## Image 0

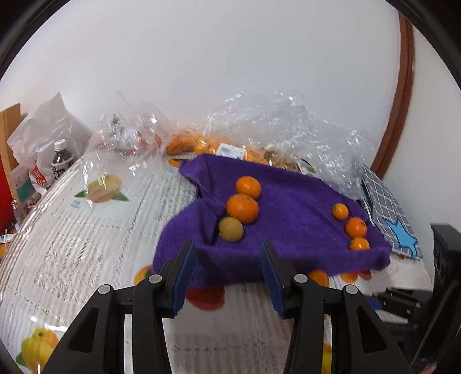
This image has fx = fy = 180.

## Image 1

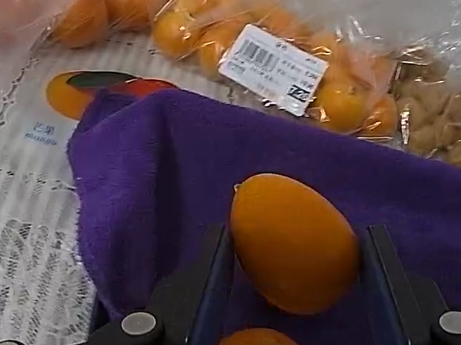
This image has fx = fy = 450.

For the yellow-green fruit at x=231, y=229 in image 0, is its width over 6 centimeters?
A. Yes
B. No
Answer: B
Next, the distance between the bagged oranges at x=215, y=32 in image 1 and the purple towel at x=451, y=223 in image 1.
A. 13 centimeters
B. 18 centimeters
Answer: B
